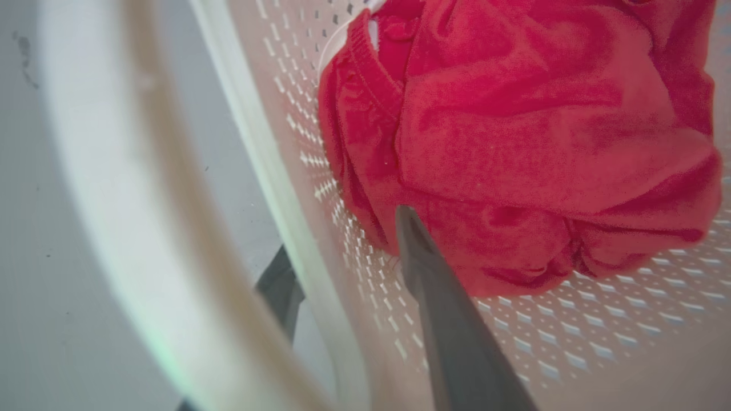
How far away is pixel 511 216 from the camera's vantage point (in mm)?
193

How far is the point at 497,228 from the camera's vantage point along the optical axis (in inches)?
7.50
